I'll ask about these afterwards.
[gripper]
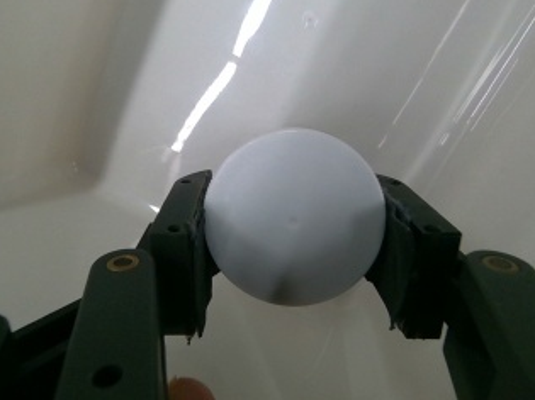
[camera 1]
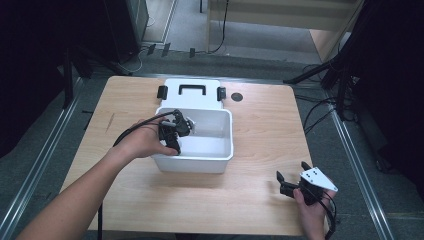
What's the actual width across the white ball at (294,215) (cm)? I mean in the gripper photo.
4.4
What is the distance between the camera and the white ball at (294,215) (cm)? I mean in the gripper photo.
8.9
